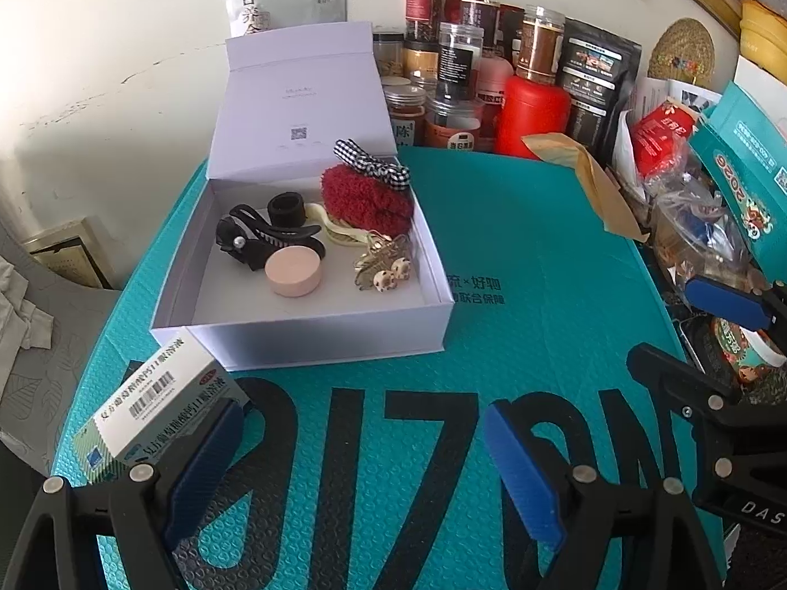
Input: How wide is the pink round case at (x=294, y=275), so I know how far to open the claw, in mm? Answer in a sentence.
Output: To fit around the pink round case at (x=294, y=275), the fingers should spread 50 mm.
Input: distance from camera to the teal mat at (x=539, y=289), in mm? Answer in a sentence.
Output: The distance between the lens and the teal mat at (x=539, y=289) is 323 mm.
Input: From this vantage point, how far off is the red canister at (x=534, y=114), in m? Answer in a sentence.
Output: The range from the camera to the red canister at (x=534, y=114) is 0.388 m.
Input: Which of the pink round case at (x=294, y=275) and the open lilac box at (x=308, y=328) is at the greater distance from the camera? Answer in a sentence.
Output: Of the pink round case at (x=294, y=275) and the open lilac box at (x=308, y=328), the one farther from the camera is the pink round case.
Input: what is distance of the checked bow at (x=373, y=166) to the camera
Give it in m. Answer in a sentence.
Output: The z-distance from the camera to the checked bow at (x=373, y=166) is 0.334 m.
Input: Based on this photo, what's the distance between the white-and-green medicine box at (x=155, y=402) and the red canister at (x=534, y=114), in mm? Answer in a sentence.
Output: From the white-and-green medicine box at (x=155, y=402) to the red canister at (x=534, y=114) it is 525 mm.
